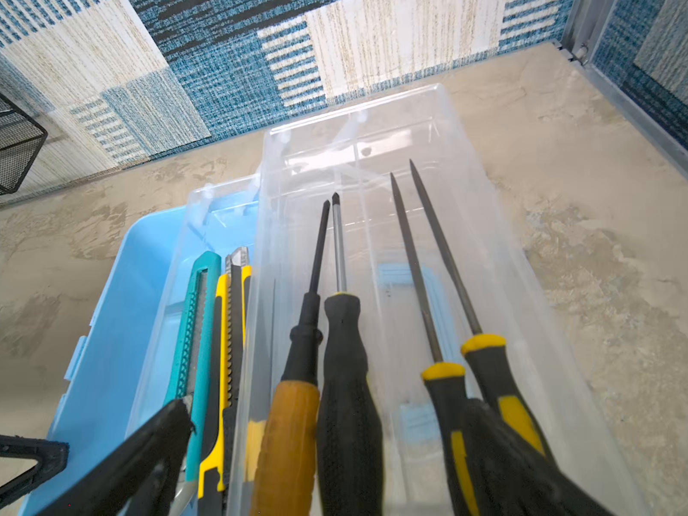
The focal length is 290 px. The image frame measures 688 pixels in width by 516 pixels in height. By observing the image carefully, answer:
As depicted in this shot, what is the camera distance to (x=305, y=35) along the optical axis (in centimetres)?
39.7

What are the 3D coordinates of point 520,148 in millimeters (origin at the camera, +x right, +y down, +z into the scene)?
(185, -108, 319)

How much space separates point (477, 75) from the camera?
15.61 inches

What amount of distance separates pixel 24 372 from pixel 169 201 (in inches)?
9.89

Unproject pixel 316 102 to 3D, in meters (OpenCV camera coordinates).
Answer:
(-0.047, -0.236, 0.469)

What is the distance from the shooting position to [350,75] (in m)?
0.443

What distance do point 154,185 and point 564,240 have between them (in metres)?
0.530

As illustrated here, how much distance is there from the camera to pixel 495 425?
8.5 centimetres

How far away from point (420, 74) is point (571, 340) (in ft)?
1.286

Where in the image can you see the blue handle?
(396, 272)

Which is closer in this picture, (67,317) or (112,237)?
(67,317)

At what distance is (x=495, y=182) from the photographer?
304 mm

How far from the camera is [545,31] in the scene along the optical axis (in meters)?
0.418

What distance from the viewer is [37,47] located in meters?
0.374

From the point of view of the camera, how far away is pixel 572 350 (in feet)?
0.714

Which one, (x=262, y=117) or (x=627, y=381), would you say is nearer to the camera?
(x=627, y=381)

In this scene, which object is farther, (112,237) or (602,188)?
(112,237)

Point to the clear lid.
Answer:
(448, 148)

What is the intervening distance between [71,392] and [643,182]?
1.633 ft
